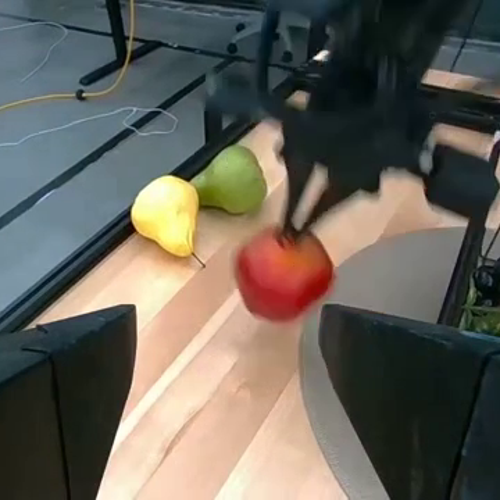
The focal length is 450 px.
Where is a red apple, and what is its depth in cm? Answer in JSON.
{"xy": [285, 272], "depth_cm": 33.3}
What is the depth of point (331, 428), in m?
0.377
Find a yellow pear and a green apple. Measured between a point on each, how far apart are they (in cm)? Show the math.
Yellow pear: at (165, 213), depth ≈ 50.6 cm
Green apple: at (228, 181), depth ≈ 55.5 cm
Gap in the image plane ≈ 8.7 cm
Depth gap = 55.5 - 50.6 = 4.9 cm
Distance = sqrt(gap in the image plane^2 + depth gap^2) = sqrt(8.7^2 + 4.9^2) = 10.0 cm
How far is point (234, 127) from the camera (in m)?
0.782
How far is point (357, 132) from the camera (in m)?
0.257
